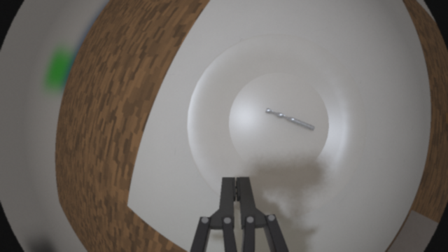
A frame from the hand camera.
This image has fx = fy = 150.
<question>Do I correct left or right to get aligned with the drill bit located at (291, 120)?
a: right b: left</question>
<answer>a</answer>
<question>Which direction and how far sideways to align the fingertips with the spot at pixel (178, 60)?
a: left by 81 mm b: right by 81 mm</question>
<answer>a</answer>
<question>left or right for the spot at pixel (285, 45)
a: left b: right</question>
<answer>b</answer>
<question>The gripper needs to line up with the spot at pixel (215, 110); what side-to-side move does that take?</question>
<answer>Left by 20 mm</answer>
<question>Approach-axis distance from fingertips to the drill bit located at (291, 120), please.
a: 93 mm b: 53 mm</question>
<answer>b</answer>
<question>Can you tell how far the spot at pixel (178, 60) is from the camera?
a: 133 mm b: 204 mm</question>
<answer>b</answer>
<question>Approach-axis distance from fingertips to the spot at pixel (285, 45), please.
a: 100 mm b: 48 mm</question>
<answer>a</answer>
